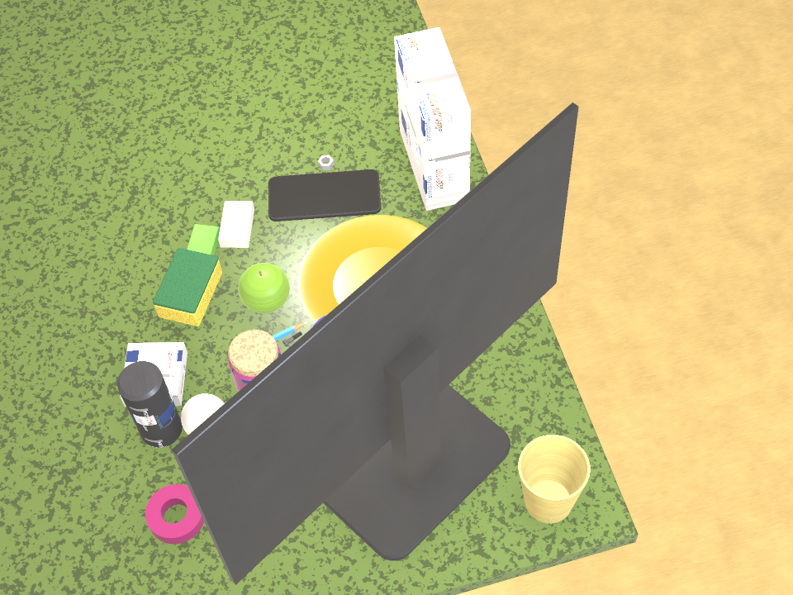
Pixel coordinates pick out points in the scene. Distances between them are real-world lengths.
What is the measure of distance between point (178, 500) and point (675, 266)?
55.91 inches

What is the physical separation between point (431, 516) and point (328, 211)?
1.563 ft

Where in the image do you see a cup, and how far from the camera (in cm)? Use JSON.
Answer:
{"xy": [553, 476], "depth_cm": 146.7}

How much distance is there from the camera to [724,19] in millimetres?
2941

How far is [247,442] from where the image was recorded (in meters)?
1.12

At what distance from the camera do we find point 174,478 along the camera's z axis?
1501 mm

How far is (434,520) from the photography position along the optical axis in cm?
144.8

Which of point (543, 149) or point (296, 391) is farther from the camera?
point (543, 149)

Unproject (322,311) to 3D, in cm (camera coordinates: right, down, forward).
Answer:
(-9.8, 1.9, 160.8)

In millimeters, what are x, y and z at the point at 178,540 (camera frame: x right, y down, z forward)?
(-260, 289, 1448)

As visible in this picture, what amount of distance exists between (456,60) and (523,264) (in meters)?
1.62

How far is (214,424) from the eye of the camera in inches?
41.46

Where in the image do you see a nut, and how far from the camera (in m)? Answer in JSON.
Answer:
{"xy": [325, 159], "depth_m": 1.757}

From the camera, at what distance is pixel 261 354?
1.45m

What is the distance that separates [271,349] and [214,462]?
0.37 meters

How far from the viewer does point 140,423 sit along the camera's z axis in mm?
1467

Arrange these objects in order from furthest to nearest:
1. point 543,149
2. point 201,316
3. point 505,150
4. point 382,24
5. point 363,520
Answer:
point 505,150 → point 382,24 → point 201,316 → point 363,520 → point 543,149

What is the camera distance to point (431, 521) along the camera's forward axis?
4.746ft

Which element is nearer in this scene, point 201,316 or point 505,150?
point 201,316
